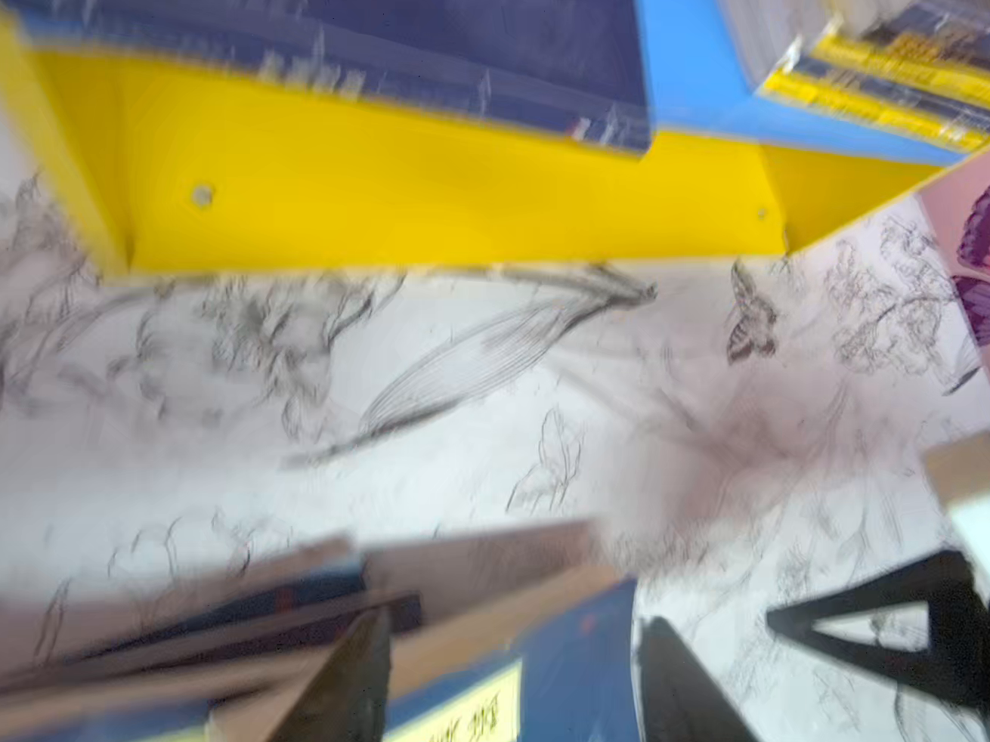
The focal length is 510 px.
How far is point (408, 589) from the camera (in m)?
0.251
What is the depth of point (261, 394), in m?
0.250
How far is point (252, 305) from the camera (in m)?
0.261
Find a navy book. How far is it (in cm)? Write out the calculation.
Location: (472, 14)
Edge pixels: (27, 31), (638, 31)
Apparent size = 638 - 27 = 611 px
Real size ≈ 18.3 cm
Depth = focal length × real size / apparent size = 510 × 18.3 / 611 = 15.3 cm
